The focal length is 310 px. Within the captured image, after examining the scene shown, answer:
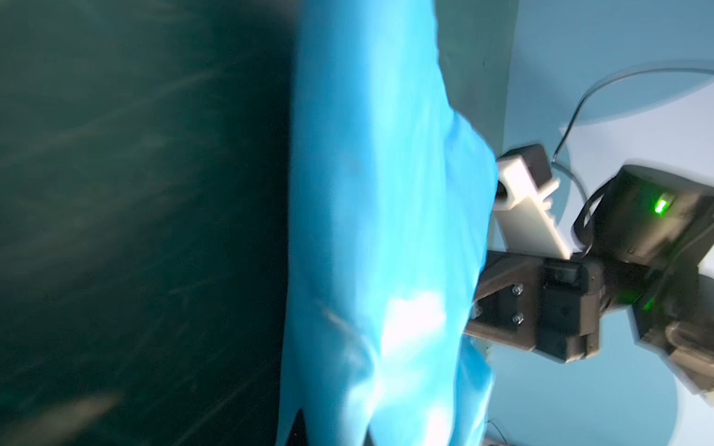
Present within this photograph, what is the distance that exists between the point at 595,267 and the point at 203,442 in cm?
25.8

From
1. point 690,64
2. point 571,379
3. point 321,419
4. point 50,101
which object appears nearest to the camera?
point 50,101

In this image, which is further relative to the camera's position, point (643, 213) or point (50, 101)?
point (643, 213)

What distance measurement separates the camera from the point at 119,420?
6.6 cm

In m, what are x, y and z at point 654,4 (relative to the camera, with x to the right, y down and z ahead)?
(0.389, -0.270, 0.436)

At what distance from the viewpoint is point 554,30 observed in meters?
0.485

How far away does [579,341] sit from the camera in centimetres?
23.2

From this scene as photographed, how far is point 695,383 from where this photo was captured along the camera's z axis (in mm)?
258

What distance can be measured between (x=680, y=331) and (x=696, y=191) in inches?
3.96

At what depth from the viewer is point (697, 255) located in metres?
0.250

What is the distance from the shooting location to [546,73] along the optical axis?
50.5 cm

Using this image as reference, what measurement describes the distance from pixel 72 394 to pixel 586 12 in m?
0.639

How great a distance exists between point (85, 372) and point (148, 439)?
26 mm

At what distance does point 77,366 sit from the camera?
2.24 inches

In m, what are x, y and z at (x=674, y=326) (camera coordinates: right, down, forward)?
(0.246, 0.075, 0.261)

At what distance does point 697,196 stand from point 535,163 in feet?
0.369

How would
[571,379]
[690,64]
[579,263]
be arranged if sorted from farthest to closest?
[571,379] → [690,64] → [579,263]

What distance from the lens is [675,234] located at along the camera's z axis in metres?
0.247

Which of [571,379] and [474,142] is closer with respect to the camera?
[474,142]

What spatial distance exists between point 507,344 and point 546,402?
68.0 centimetres

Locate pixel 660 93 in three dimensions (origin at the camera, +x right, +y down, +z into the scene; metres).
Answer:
(0.422, -0.171, 0.465)

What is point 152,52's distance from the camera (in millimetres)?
54

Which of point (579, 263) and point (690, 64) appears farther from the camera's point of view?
point (690, 64)
